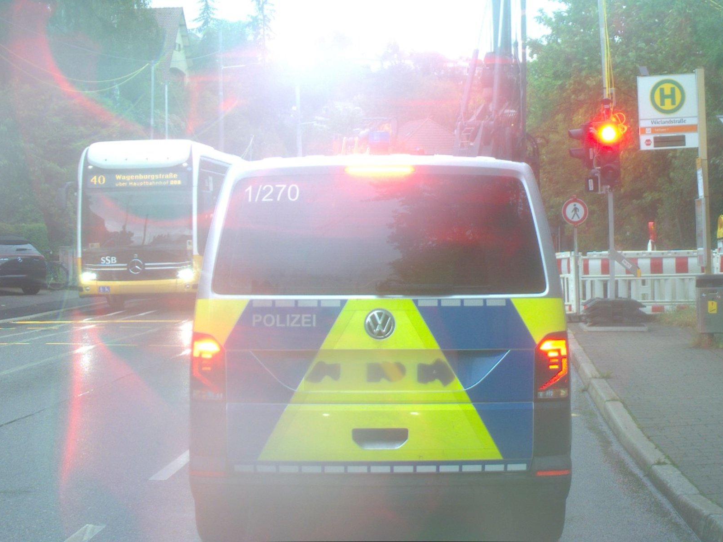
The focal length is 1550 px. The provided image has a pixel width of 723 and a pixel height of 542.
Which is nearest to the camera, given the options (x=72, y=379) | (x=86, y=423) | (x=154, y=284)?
(x=86, y=423)

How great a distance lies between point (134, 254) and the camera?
31.0 m

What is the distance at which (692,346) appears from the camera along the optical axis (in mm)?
19618

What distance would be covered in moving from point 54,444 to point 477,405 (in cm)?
545

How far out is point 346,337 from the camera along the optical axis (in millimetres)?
7001

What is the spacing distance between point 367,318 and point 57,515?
2717 mm

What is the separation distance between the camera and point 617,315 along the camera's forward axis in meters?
22.2

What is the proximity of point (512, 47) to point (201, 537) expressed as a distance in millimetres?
50741

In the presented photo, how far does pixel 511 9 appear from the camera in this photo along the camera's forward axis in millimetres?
57925

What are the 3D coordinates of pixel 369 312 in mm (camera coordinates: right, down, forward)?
(35, 186, 6975)

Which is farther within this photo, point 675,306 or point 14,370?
point 675,306

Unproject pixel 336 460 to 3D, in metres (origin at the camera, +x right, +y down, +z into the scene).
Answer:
(-0.11, 0.85, 6.98)

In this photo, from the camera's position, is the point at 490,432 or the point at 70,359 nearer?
the point at 490,432

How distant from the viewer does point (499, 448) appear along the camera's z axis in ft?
22.9

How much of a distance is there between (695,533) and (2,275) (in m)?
30.0

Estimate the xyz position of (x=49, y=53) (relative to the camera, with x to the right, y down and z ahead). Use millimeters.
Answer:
(-9704, -6723, 48307)

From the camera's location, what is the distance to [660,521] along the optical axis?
28.1 ft

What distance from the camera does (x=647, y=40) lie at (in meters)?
33.8

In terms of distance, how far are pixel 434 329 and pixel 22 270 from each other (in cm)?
3036

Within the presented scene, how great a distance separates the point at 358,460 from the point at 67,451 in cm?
482

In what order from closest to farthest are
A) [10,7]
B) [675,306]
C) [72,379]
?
[72,379]
[675,306]
[10,7]

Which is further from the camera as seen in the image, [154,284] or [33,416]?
[154,284]

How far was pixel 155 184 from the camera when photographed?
31163 millimetres
